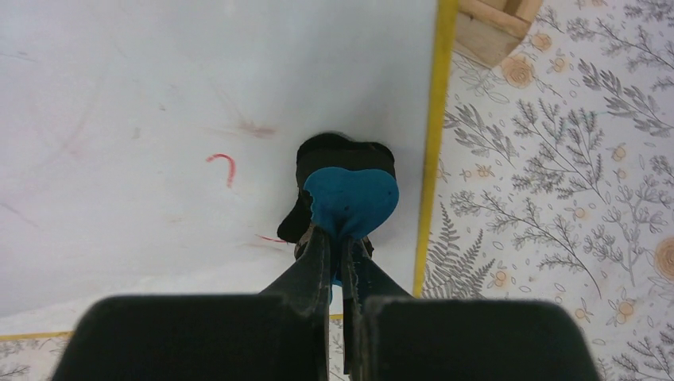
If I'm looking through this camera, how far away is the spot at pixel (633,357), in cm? 30.0
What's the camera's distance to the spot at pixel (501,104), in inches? 12.3
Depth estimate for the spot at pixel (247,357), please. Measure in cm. 3.1
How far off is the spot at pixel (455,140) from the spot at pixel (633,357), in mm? 246
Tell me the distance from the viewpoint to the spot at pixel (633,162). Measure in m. 0.313
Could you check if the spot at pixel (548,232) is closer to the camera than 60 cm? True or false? True
